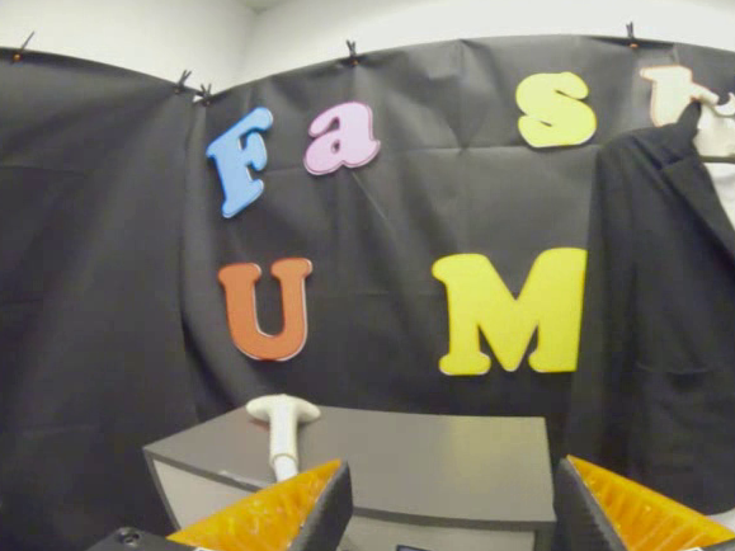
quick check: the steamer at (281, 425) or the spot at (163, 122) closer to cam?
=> steamer at (281, 425)
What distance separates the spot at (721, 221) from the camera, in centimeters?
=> 34.8
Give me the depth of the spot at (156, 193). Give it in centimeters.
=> 114.7
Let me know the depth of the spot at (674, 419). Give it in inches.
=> 13.8
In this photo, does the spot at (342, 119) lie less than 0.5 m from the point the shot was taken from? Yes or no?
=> no
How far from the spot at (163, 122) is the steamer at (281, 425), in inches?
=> 46.4
